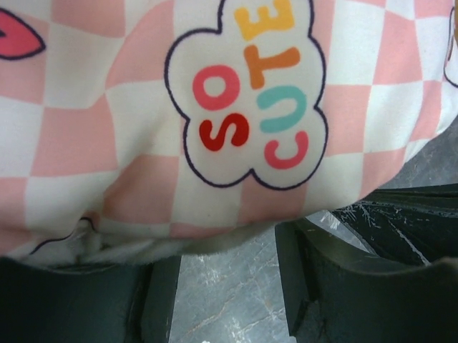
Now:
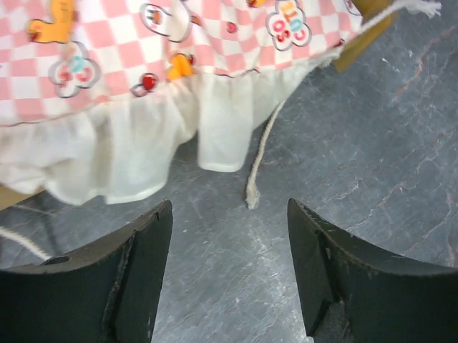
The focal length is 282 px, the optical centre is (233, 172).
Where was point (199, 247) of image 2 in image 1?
out of view
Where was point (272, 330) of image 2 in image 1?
out of view
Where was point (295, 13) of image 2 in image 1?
out of view
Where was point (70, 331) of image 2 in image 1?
on the gripper
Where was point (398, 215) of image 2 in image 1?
hidden
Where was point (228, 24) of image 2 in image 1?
out of view
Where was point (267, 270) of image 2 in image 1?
out of view
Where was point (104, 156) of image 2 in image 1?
out of view
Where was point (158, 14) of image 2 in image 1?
out of view
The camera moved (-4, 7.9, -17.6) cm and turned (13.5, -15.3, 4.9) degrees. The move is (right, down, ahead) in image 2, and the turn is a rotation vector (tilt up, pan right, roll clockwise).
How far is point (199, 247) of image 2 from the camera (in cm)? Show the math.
In image 1: out of view, so can't triangulate
Depth: about 31.5 cm
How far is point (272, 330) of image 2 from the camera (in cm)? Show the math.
In image 1: out of view, so can't triangulate
Depth: about 31.1 cm
